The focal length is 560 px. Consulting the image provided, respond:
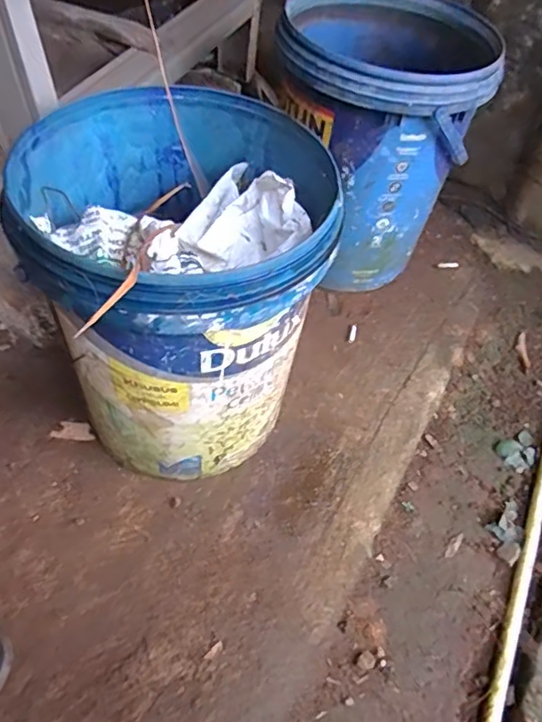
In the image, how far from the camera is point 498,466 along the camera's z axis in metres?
0.811

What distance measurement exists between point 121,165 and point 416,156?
398 mm

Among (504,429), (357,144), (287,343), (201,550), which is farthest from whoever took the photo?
(504,429)

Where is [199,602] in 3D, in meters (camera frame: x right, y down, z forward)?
(-0.080, 0.270, 0.632)

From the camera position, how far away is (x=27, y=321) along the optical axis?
0.774 meters

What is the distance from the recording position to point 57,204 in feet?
1.962

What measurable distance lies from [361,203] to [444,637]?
1.911 feet

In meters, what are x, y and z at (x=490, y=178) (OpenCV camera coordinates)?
(0.455, -0.378, 1.153)

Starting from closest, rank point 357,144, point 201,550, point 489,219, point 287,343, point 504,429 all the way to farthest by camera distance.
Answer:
1. point 287,343
2. point 201,550
3. point 357,144
4. point 504,429
5. point 489,219

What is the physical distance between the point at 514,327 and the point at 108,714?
84.2cm

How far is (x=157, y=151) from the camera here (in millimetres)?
668

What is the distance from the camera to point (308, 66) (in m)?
0.717

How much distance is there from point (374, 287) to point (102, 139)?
529 millimetres

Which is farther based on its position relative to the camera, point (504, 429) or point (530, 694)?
point (504, 429)

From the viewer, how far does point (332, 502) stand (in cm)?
72.2

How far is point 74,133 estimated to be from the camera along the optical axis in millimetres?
591

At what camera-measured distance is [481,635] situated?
65.8cm

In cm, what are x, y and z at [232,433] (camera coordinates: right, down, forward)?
(-4.5, 8.4, 65.9)

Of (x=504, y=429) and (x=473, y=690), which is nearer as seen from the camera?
(x=473, y=690)

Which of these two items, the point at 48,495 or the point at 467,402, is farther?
the point at 467,402

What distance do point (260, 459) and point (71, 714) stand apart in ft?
1.125

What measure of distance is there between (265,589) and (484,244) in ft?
2.661

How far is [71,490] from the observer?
0.707m
